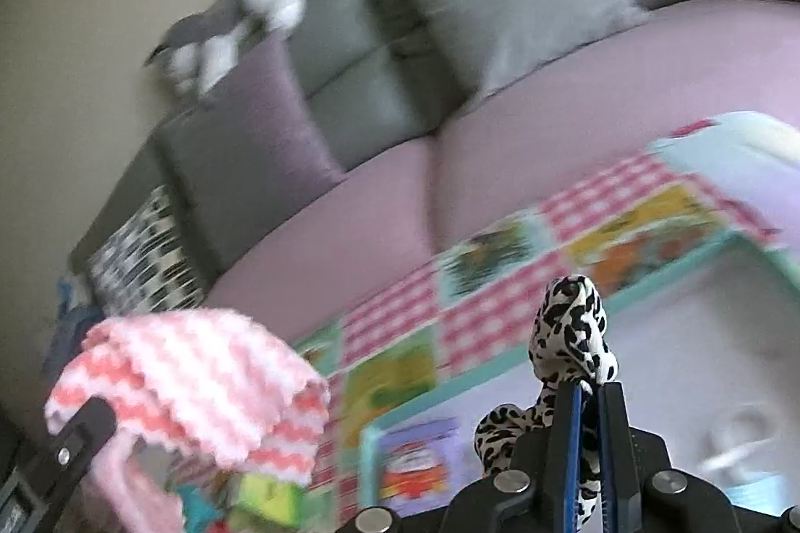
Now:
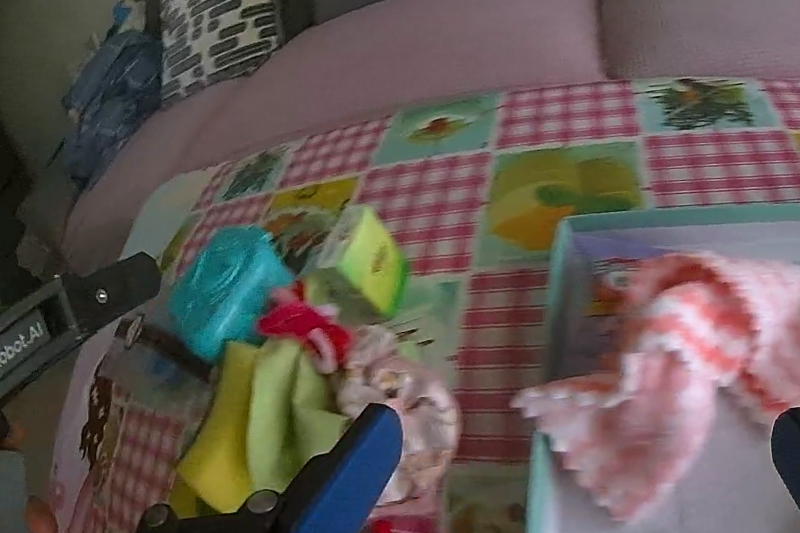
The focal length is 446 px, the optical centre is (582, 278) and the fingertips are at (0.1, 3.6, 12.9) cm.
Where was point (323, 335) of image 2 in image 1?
out of view
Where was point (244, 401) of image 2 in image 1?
out of view
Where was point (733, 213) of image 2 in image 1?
[504, 362]
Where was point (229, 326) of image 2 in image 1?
out of view
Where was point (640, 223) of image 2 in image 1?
[432, 403]
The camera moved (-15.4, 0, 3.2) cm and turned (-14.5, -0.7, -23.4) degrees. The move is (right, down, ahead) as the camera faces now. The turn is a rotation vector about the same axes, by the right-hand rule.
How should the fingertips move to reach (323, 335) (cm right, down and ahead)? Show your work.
Match in image 1: out of view, so can't triangulate
Depth by eye ≈ 19.8 cm
Right of the camera ≈ -13.2 cm
Down from the camera ≈ 2.9 cm
From the fingertips = (right, down, depth) − fingertips = (-13.2, 2.9, 19.8) − (0.1, 3.6, 12.9) = (-13.3, -0.7, 6.9) cm
Between the fingers? no
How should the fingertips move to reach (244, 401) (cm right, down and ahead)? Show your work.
Match in image 1: out of view, so can't triangulate
Depth by eye ≈ 17.0 cm
Right of the camera ≈ -17.1 cm
Down from the camera ≈ 6.2 cm
From the fingertips = (right, down, depth) − fingertips = (-17.1, 6.2, 17.0) − (0.1, 3.6, 12.9) = (-17.2, 2.6, 4.1) cm
Between the fingers? no
